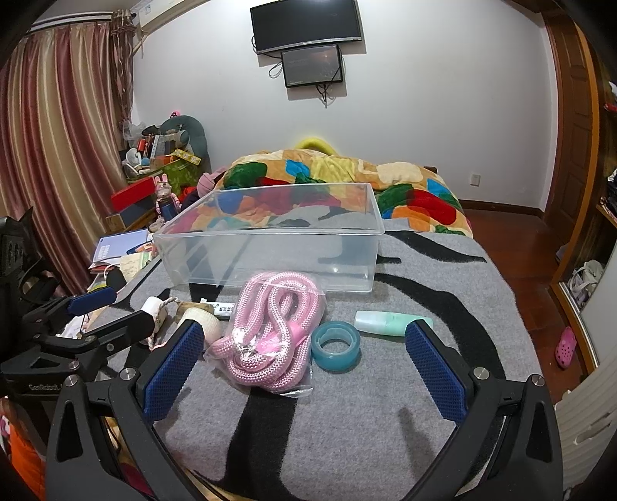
At which pixel can you see the mint tube, and how far away, in centimetres? Write "null" for anything that's not in the picture. -> 390,321, 18.5 cm
Do you think the spot at 506,230 or the spot at 145,246 is closer to the camera? -> spot at 145,246
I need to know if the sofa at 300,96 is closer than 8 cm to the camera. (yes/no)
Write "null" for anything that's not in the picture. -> null
Camera distance of the spot at 253,208? In centimetres, please. Leave out the unit. -> 37.5
